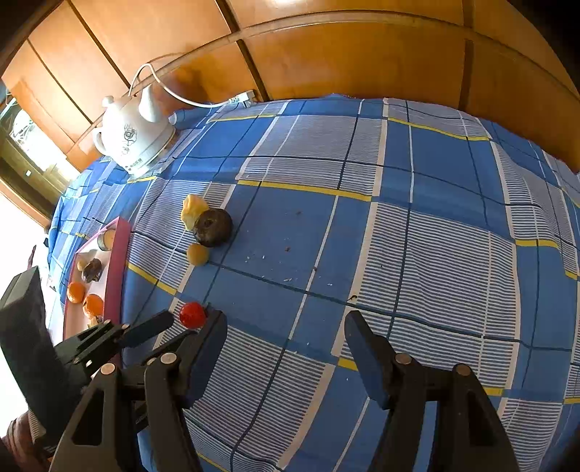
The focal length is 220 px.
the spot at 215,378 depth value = 173mm
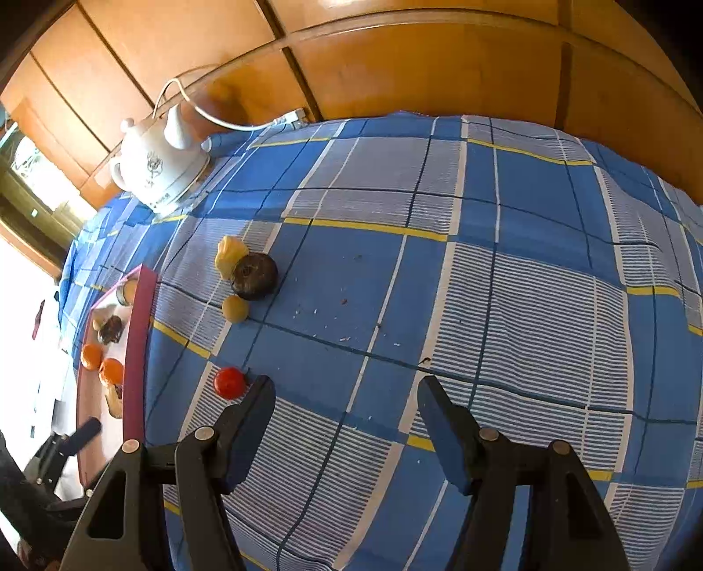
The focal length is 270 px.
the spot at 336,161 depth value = 291mm
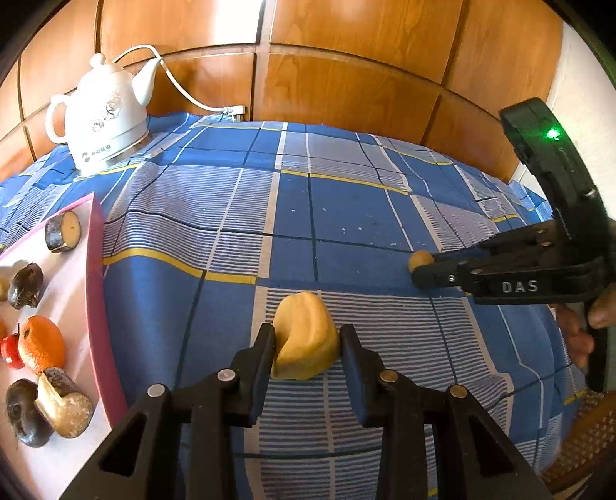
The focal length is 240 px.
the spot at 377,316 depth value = 154mm
